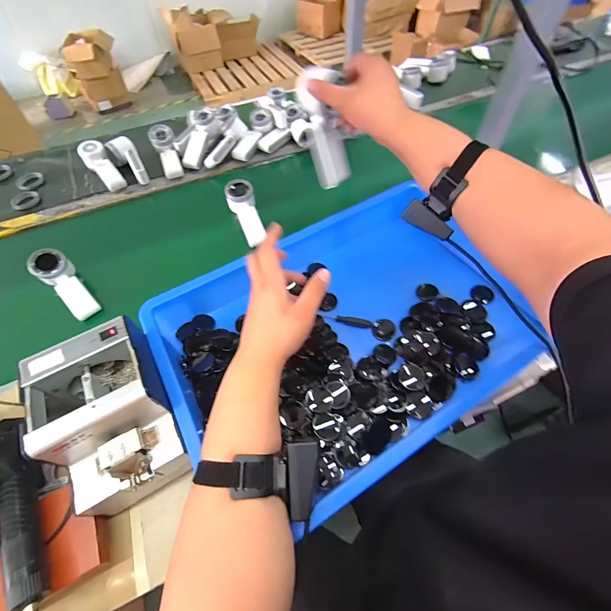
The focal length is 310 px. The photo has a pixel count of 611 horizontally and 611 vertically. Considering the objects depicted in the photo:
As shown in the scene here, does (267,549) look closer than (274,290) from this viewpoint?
Yes

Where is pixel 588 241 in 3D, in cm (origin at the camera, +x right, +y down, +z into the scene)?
(28.6, -6.5, 31.6)

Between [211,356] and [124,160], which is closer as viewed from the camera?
[211,356]

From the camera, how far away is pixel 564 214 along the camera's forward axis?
332 millimetres

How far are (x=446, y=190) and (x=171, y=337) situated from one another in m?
0.456

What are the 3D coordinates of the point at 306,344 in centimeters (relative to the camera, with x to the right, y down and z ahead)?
(0.2, 6.6, 52.4)

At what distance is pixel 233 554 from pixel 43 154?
1.126 m

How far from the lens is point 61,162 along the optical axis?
0.861 metres

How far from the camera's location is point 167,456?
37.7cm

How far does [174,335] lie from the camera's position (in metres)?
0.519

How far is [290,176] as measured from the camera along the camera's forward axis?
3.246 ft

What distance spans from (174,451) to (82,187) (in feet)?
2.445

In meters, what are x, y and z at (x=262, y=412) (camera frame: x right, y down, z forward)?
(-0.043, 0.106, 0.311)

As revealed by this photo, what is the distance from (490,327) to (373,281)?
0.747 ft

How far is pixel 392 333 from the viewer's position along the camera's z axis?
52.7 centimetres

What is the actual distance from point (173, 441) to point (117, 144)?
78.9 centimetres

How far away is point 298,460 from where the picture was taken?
304mm

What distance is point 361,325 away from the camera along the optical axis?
0.526 m

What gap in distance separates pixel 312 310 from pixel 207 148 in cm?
71.3

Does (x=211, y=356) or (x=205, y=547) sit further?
(x=211, y=356)

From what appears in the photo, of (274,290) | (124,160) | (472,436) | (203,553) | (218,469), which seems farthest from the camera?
(472,436)

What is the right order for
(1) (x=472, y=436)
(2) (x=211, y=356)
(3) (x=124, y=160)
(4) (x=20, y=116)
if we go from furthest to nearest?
(4) (x=20, y=116)
(1) (x=472, y=436)
(3) (x=124, y=160)
(2) (x=211, y=356)

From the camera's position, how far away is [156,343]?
446 mm
